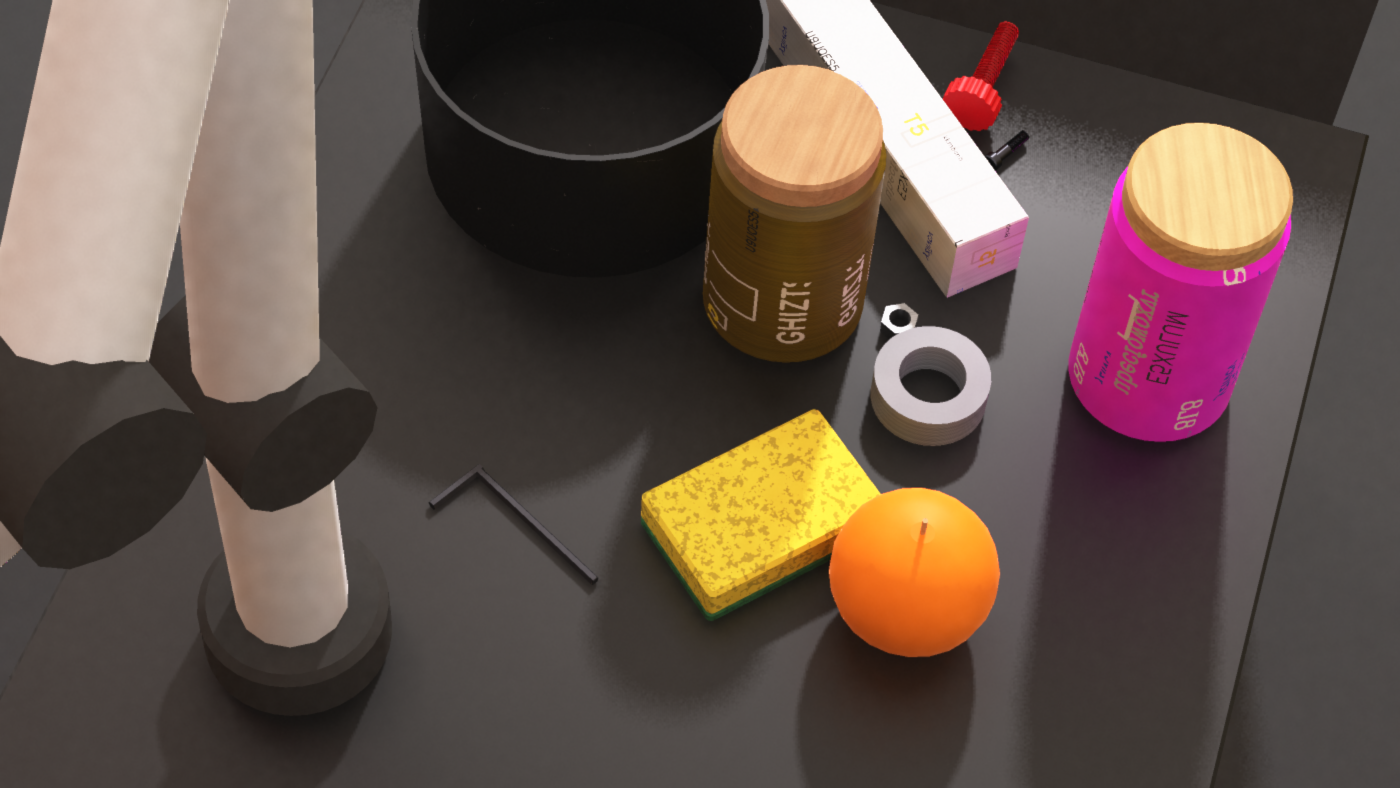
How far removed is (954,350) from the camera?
130.0 centimetres

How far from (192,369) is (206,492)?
0.238 meters

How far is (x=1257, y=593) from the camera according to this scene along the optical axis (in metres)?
1.257

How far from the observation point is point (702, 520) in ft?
4.056

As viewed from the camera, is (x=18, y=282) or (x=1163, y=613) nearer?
(x=18, y=282)

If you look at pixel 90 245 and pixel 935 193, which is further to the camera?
pixel 935 193

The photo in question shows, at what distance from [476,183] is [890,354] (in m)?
0.212

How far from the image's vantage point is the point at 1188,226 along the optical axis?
3.871ft

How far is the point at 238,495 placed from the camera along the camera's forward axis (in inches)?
42.51

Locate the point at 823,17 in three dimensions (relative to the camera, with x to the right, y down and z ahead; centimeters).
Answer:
(6.2, -18.9, 138.0)

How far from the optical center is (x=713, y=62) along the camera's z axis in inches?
55.34

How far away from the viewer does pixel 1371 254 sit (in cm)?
235.1

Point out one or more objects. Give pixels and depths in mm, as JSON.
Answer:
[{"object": "nut", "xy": [897, 314], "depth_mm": 1329}]

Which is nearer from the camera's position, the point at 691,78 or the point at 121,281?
the point at 121,281

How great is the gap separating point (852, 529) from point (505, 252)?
24.7 centimetres

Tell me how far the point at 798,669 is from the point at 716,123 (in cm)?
25.5

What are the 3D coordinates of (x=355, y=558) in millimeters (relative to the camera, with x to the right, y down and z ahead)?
(-151, 72, 1207)

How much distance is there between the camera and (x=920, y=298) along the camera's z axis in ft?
4.395
